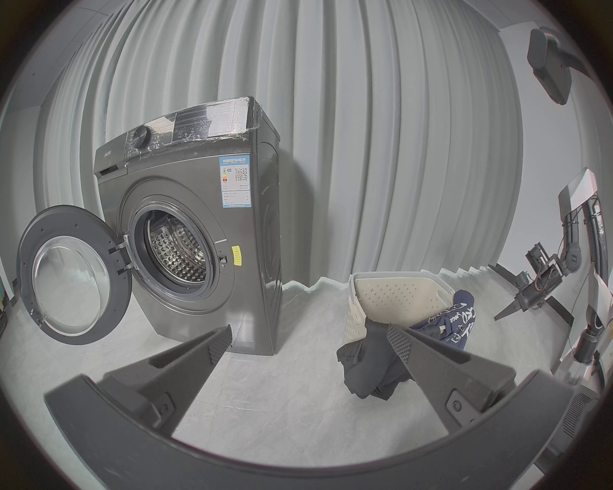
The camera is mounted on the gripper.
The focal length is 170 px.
The distance between the lens and pixel (378, 101) is 64.6cm.
The distance between the lens and pixel (331, 120) is 71.1cm.
The distance between the lens and pixel (209, 281) is 44.8cm.
The distance between the lens and pixel (213, 289) is 46.1cm.
